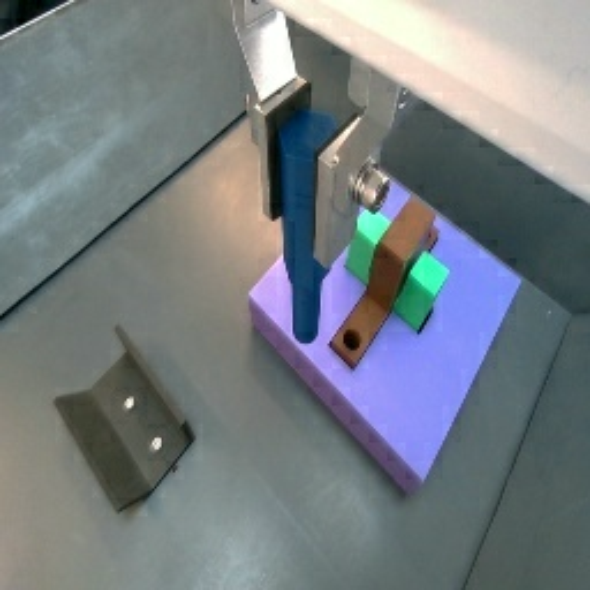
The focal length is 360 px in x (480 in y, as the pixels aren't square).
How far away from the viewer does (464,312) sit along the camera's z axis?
0.404 m

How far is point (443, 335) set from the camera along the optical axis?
15.42 inches

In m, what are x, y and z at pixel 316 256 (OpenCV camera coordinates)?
(0.012, -0.011, 0.146)

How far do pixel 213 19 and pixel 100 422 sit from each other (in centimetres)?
49.5

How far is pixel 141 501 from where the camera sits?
1.213 feet

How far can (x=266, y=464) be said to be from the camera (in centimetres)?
38.7

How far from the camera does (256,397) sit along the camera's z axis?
1.368 ft

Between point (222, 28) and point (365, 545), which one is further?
point (222, 28)

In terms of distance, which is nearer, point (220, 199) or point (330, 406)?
point (330, 406)

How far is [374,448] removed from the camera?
0.371 metres

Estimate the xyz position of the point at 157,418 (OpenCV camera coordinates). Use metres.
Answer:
(-0.145, 0.103, 0.399)

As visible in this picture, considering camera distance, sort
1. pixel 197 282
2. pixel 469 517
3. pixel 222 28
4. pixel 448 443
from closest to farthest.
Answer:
pixel 469 517, pixel 448 443, pixel 197 282, pixel 222 28

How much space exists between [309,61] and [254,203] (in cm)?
20.6

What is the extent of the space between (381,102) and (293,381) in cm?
34.9

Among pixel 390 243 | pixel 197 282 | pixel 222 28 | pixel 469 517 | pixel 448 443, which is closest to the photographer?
pixel 390 243

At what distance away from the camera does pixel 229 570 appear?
0.346 meters

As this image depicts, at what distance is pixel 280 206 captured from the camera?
5.88 inches

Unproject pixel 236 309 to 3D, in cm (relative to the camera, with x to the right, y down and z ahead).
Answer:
(-6.7, 1.5, 46.5)

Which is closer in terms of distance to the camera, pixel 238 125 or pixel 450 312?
pixel 450 312

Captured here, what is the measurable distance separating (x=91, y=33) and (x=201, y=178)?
0.205m

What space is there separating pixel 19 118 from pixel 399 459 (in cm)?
54.4

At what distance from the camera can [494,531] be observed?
35.2 centimetres

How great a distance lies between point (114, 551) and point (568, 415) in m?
0.480
